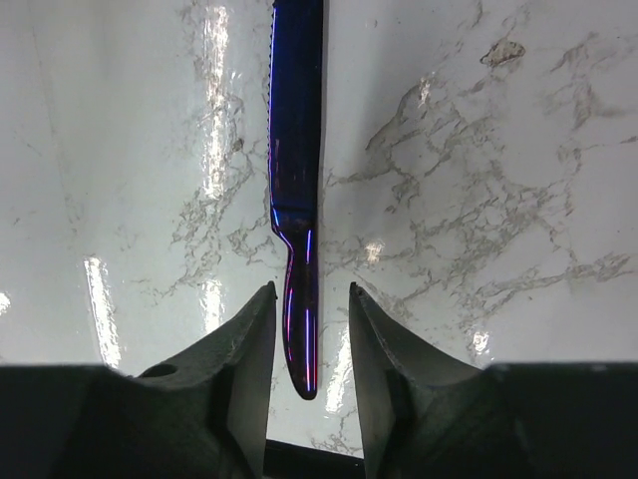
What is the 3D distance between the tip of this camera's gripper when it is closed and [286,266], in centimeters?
3.0

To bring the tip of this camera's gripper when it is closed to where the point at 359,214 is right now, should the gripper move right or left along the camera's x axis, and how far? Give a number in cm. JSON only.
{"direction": "right", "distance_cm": 1.9}

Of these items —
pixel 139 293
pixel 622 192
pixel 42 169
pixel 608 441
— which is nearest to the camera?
pixel 608 441

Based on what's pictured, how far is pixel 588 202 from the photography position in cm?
14.5

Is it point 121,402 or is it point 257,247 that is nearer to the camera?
point 121,402

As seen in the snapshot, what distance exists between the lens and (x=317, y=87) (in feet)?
0.441

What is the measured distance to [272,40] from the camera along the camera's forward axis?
129 mm

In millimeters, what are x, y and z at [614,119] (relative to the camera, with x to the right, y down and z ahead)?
(101, -41, 130)

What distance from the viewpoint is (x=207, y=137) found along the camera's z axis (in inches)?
5.88

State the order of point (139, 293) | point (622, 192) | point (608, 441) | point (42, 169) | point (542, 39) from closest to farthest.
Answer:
point (608, 441)
point (542, 39)
point (622, 192)
point (42, 169)
point (139, 293)

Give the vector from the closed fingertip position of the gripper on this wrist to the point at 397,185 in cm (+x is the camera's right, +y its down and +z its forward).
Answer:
(3.3, -4.2, 0.1)

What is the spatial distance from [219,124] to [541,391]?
139 mm

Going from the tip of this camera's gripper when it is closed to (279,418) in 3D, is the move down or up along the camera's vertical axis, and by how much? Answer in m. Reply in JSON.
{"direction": "down", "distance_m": 0.084}

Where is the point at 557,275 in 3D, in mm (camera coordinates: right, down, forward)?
(101, 15, 162)

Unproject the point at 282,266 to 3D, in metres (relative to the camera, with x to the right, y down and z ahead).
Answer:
(-0.015, 0.012, 0.175)

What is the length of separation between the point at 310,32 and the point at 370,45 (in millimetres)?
20

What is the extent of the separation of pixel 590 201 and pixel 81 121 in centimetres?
19.8

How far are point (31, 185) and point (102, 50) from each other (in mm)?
72

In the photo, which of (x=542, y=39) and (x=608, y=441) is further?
(x=542, y=39)

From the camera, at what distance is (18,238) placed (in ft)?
0.603

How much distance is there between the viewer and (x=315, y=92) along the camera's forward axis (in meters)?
0.135

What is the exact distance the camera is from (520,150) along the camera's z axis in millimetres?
139

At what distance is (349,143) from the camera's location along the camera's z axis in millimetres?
145

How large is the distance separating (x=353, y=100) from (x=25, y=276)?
0.604 ft

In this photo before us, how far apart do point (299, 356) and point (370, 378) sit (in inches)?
4.26

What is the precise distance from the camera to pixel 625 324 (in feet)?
0.557
